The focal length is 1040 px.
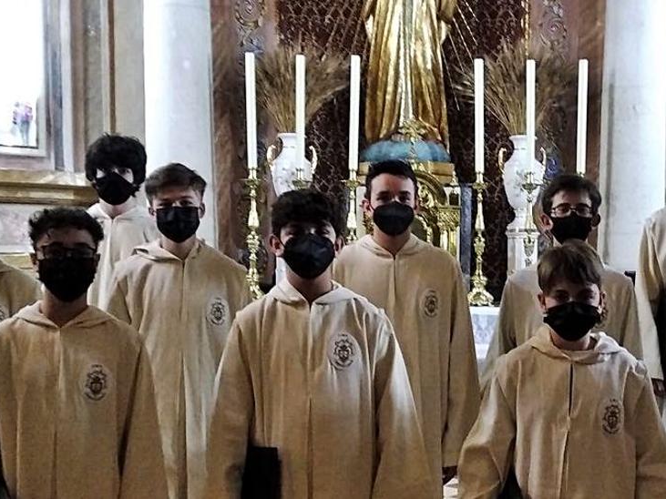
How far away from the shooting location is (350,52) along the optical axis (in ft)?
25.1

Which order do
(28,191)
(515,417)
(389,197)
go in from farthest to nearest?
(28,191) → (389,197) → (515,417)

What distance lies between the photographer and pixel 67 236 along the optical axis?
306 cm

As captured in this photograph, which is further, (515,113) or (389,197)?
(515,113)

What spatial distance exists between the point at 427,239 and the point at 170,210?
3.28 metres

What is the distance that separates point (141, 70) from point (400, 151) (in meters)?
1.76

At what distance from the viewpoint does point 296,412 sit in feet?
10.3

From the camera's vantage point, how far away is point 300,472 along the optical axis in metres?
3.14

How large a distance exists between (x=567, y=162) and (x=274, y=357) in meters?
4.65

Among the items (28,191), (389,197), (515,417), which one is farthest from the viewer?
(28,191)

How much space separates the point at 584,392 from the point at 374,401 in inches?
26.4

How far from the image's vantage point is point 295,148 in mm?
6627

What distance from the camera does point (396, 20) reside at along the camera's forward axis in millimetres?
7174

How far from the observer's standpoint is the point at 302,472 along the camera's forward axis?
314cm

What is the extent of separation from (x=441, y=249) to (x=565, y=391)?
1190mm

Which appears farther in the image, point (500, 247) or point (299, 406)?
point (500, 247)

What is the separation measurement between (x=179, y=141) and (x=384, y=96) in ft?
4.85

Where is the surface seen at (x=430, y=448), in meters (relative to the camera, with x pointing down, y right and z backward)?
(0.73, 0.36, -3.83)

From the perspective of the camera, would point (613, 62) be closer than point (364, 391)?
No

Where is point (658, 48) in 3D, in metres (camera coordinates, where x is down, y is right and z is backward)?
(-1.31, 2.12, -6.66)

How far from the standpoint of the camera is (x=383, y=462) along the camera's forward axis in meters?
3.14

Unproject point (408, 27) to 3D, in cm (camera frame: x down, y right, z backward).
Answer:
(-153, 52, -719)

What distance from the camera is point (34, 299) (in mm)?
3805
